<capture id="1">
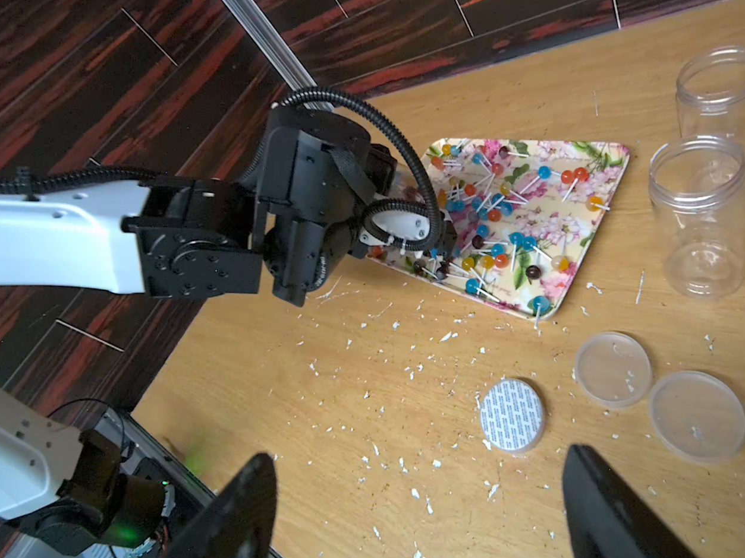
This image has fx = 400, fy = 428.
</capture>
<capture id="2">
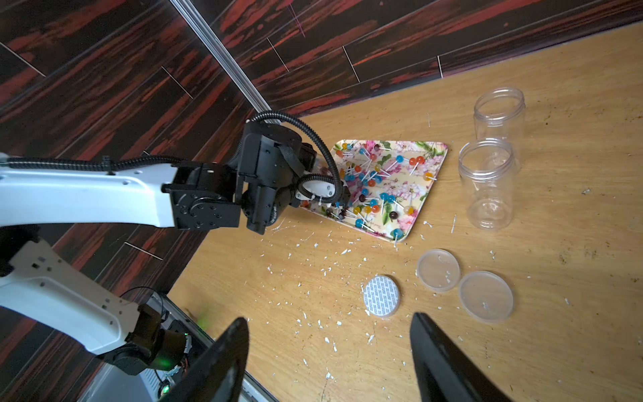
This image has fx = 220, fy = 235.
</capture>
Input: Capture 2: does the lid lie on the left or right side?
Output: right
